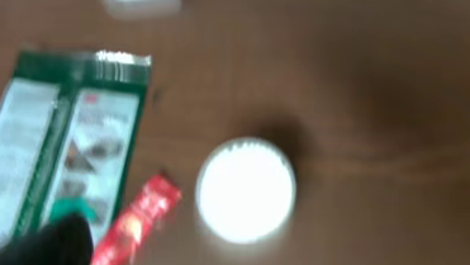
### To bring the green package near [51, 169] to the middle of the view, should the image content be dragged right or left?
right

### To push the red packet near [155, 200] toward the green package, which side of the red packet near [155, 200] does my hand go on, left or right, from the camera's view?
right

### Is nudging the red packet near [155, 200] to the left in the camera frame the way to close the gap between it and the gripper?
no

